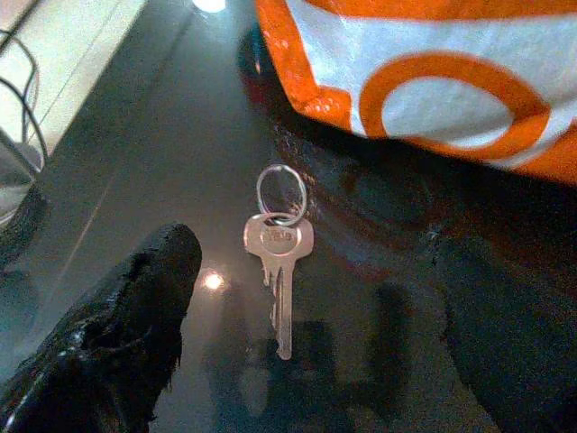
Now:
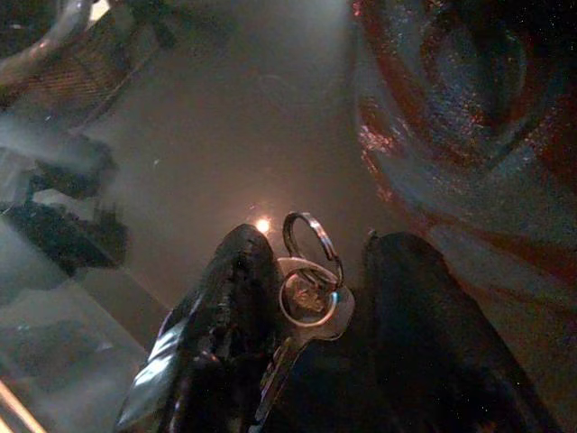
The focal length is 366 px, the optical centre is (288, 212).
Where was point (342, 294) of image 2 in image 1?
on the gripper
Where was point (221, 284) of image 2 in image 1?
on the gripper
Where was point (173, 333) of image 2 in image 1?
on the gripper
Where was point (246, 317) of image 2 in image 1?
on the gripper
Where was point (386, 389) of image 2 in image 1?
on the gripper
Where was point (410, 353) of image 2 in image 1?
on the gripper
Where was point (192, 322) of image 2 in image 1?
on the gripper
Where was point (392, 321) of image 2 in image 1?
on the gripper
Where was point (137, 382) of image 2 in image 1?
on the gripper
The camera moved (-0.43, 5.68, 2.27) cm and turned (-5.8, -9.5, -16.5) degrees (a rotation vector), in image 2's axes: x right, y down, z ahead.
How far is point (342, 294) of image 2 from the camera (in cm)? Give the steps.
Same point in image 1: it moves with the camera, so can't triangulate
Depth ~ 9.8 cm
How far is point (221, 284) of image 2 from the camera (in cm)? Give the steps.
Same point in image 1: it moves with the camera, so can't triangulate
Depth ~ 6.8 cm
